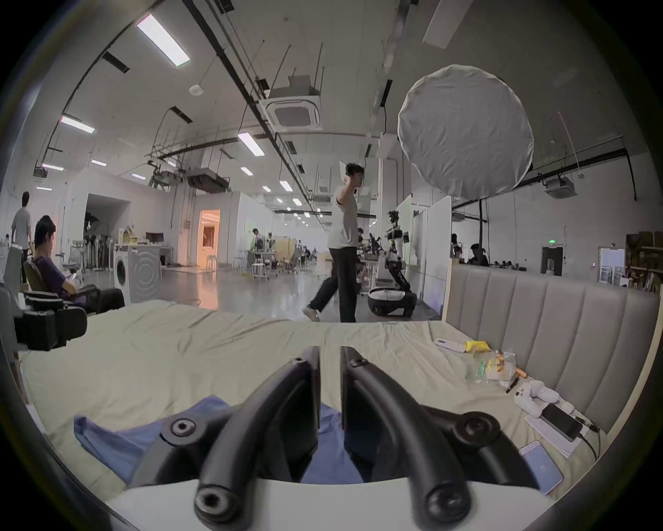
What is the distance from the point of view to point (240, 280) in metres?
4.927

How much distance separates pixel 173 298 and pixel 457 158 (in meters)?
4.160

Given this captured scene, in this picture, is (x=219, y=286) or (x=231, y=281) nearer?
(x=219, y=286)

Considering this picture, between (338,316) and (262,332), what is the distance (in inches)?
77.78

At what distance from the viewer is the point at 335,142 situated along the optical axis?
6069mm

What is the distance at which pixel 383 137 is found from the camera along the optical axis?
11.809 ft

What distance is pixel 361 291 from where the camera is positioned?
4.191 meters

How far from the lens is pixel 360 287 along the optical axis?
161.96 inches

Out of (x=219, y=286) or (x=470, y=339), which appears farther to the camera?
(x=219, y=286)

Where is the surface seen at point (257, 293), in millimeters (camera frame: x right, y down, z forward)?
(-1523, 569, 3824)

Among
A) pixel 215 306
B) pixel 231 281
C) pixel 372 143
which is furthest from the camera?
pixel 372 143

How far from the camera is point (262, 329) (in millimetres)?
851

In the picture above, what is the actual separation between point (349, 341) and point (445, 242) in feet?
7.804

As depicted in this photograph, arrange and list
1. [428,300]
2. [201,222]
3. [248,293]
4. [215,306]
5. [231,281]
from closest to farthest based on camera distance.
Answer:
[215,306]
[428,300]
[248,293]
[231,281]
[201,222]

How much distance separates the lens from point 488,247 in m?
6.606

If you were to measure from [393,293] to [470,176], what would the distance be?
1.966 metres

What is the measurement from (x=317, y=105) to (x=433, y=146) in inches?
103.09

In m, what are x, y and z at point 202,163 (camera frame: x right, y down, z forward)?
(-4.821, -3.797, 5.627)

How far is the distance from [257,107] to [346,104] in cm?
259.5

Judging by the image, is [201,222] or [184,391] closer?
[184,391]

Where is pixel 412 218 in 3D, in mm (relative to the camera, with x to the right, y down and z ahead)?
(1657, -971, 3738)

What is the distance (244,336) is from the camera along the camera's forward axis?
75.1cm

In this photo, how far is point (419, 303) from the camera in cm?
334.3
